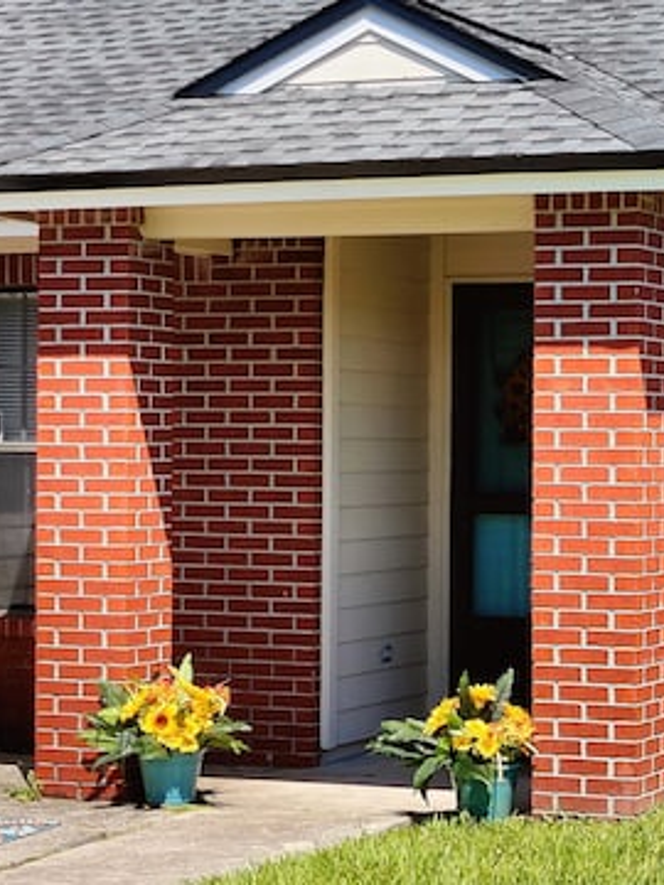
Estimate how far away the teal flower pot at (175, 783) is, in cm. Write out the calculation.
Edge pixels: (138, 765), (201, 765)
Actual span: about 30.9 cm
Apparent span = 201 - 138 = 63 px
Focal length: about 2500 px
Distance from the camera = focal length * actual span / apparent span = 2500 * 30.9 / 63 = 1226.2 cm
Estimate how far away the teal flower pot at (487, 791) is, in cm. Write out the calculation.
Edge pixels: (456, 792), (516, 792)
Actual span: about 28.2 cm
Apparent span = 516 - 456 = 60 px
Distance from the camera = focal length * actual span / apparent span = 2500 * 28.2 / 60 = 1175.0 cm
